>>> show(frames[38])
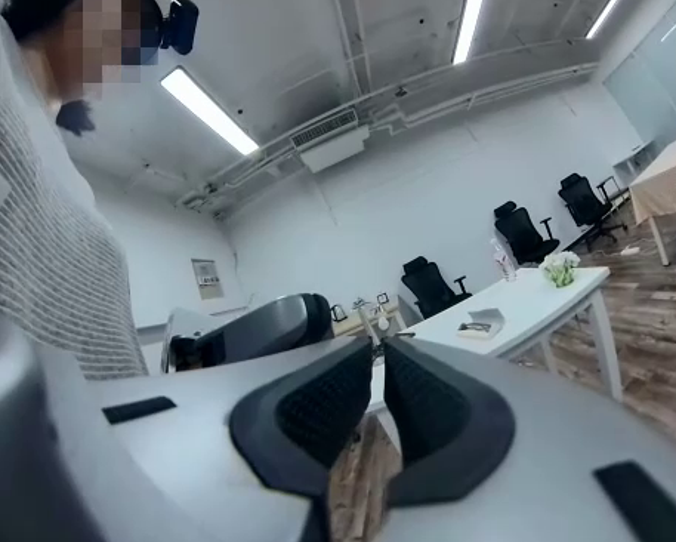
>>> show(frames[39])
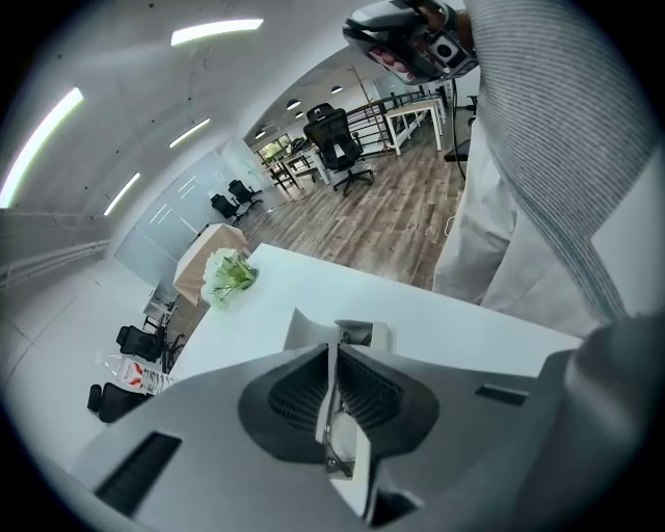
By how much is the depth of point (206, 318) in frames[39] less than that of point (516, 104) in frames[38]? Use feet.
6.4 ft.
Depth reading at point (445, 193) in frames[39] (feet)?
Approximately 4.0 ft.
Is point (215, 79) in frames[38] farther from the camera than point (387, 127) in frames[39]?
No.
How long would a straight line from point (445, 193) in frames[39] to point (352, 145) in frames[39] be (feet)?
Approximately 3.8 ft.
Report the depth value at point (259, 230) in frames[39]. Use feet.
Approximately 9.1 ft.
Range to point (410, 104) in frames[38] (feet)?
Approximately 8.3 ft.
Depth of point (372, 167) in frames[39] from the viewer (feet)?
Approximately 7.2 ft.
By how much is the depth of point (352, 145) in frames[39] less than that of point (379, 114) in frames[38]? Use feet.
2.9 ft.
